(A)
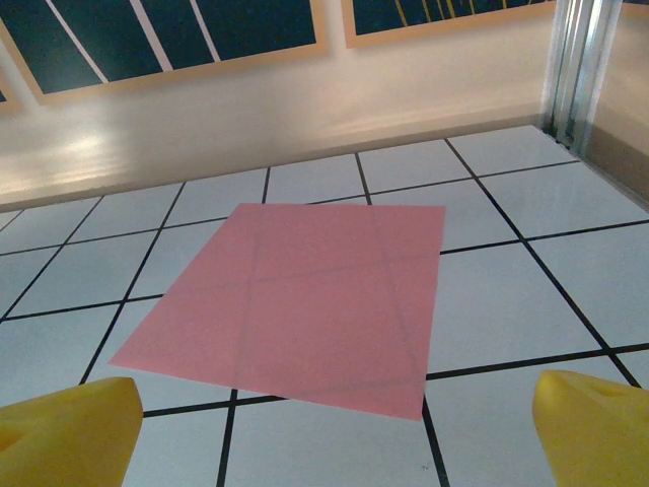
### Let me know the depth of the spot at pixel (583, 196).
roughly 32.1cm

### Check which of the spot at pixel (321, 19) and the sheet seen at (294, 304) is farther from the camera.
the spot at pixel (321, 19)

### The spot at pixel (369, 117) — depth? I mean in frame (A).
roughly 46.5cm

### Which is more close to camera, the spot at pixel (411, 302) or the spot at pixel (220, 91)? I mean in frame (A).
the spot at pixel (411, 302)

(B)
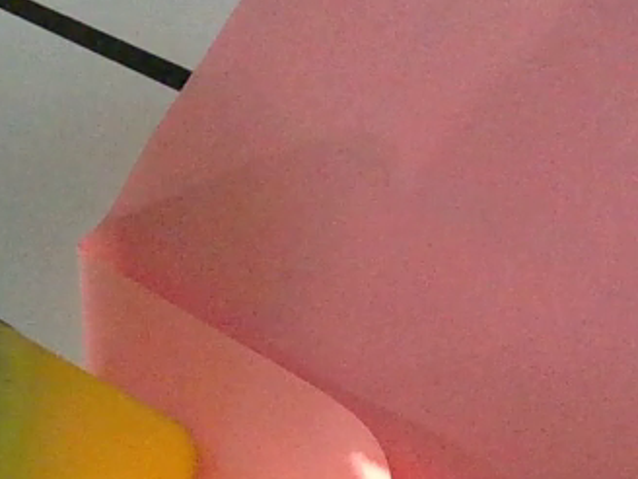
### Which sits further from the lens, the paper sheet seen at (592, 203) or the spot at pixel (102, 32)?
the spot at pixel (102, 32)

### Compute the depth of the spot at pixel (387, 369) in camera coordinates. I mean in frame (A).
roughly 21.9cm

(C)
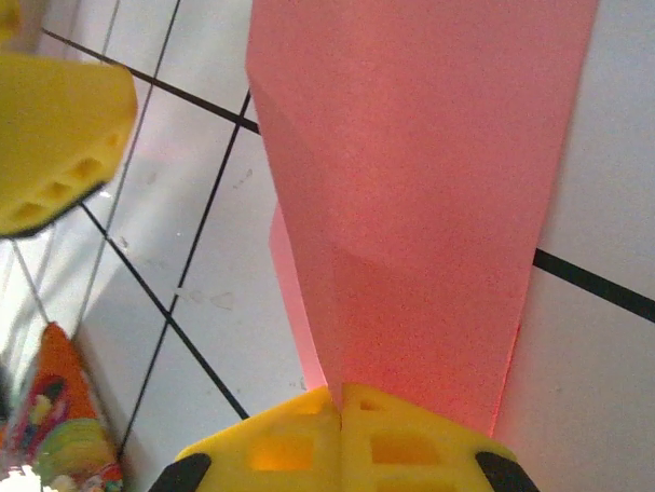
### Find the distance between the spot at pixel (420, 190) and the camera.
roughly 11.9cm

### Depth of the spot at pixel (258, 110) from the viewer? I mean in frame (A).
roughly 45.6cm

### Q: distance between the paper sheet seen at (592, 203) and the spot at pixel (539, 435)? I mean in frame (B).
roughly 3.0cm

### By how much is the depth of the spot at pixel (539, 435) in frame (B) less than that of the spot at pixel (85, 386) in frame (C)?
15.3cm

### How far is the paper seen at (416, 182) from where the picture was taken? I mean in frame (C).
roughly 12.0cm

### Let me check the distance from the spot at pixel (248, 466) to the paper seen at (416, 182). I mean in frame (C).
roughly 8.5cm

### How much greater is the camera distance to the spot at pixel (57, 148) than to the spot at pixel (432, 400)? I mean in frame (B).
roughly 4.3cm

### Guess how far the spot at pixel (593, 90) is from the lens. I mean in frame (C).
roughly 9.6cm

